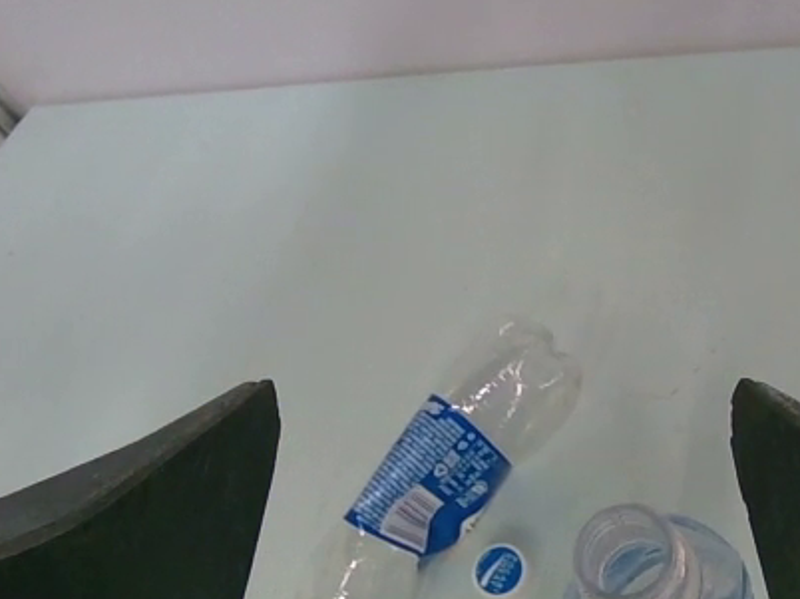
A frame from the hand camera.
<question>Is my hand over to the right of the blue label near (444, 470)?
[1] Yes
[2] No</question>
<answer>1</answer>
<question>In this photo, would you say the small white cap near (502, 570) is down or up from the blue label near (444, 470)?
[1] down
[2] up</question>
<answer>1</answer>
